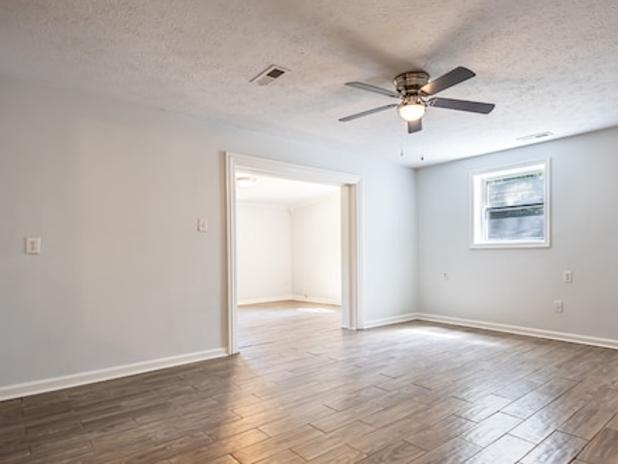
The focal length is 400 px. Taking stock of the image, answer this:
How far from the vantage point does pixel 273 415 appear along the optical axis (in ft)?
8.36

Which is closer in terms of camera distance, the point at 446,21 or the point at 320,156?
the point at 446,21

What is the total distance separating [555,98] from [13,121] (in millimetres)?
4276

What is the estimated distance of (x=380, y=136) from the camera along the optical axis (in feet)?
14.8

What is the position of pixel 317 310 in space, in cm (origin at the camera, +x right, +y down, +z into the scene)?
(20, 146, 731)

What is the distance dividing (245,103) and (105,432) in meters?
2.66

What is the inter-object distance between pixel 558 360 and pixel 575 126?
7.91 ft

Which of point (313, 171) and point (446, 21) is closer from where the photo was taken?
point (446, 21)

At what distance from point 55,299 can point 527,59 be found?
3910mm

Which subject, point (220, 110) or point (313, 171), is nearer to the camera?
point (220, 110)

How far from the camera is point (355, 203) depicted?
5.37 m

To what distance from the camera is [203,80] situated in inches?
125

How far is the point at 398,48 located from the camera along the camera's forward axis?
2.55 metres

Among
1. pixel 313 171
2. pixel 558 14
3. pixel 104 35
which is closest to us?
pixel 558 14

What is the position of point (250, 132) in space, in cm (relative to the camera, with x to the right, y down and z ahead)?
(-59, -104, 440)

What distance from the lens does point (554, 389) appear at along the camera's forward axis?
274 cm

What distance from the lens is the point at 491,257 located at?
5.03m

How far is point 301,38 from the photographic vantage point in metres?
2.51

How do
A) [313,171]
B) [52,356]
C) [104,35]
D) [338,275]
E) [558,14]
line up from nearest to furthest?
1. [558,14]
2. [104,35]
3. [52,356]
4. [313,171]
5. [338,275]

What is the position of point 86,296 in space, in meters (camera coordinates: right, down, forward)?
(-1.79, 0.54, 3.46)

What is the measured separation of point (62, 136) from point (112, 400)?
2088 mm

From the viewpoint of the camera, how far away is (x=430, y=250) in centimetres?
581

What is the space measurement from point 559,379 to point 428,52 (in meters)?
2.68
